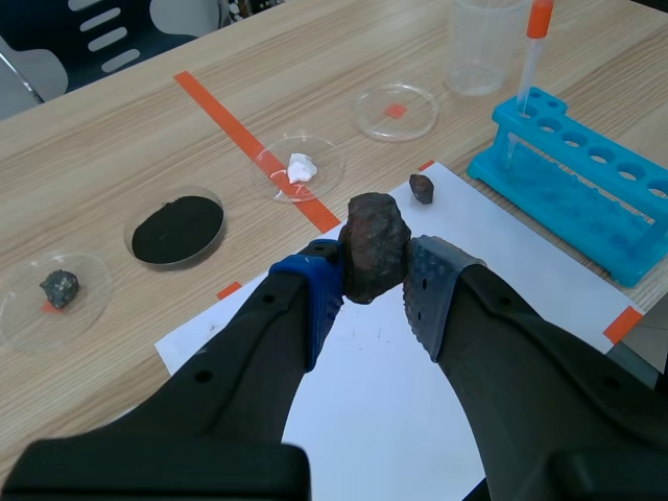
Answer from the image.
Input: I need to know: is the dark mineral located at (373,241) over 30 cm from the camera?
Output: Nope
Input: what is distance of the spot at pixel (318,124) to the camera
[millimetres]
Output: Depth: 434 mm.
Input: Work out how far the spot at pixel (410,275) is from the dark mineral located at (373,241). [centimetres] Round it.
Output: About 2 cm, straight-line.
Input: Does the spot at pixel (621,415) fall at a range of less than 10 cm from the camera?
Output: Yep
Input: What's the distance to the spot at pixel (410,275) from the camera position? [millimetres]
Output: I'd say 134 mm.
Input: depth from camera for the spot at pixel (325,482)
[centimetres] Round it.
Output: Somewhere near 24 cm.
